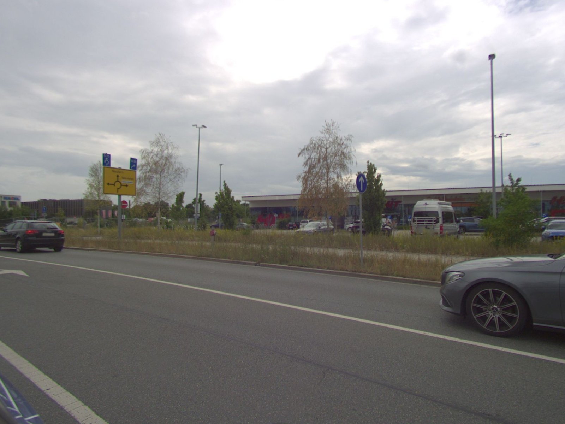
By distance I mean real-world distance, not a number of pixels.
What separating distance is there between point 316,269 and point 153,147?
873 inches

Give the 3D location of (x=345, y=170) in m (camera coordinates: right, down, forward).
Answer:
(3.39, -2.16, 18.84)

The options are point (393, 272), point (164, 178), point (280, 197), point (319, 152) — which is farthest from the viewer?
point (280, 197)

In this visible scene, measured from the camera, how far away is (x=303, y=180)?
1949cm

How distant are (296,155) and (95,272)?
483 inches

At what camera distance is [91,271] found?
987 centimetres

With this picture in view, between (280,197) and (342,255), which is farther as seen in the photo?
(280,197)

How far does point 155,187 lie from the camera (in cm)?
2853

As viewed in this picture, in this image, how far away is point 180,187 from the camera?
93.7 ft

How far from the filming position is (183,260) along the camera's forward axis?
13289 mm

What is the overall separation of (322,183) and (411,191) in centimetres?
4462

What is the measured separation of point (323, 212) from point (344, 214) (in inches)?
43.8

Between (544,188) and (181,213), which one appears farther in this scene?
(544,188)

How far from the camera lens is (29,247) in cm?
1498

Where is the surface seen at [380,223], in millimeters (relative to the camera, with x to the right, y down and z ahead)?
(6512, 729, 23432)

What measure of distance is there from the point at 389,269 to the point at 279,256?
16.4 feet

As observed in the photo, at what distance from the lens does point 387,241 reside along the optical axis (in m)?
15.9

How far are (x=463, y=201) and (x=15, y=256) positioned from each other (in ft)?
199

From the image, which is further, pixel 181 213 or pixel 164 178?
pixel 181 213

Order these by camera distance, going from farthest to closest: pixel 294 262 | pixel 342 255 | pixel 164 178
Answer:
1. pixel 164 178
2. pixel 342 255
3. pixel 294 262

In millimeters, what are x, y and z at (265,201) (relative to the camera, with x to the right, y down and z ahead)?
(-3380, -2025, 70951)

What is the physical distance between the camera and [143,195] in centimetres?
2653

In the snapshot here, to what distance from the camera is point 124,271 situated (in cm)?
1002
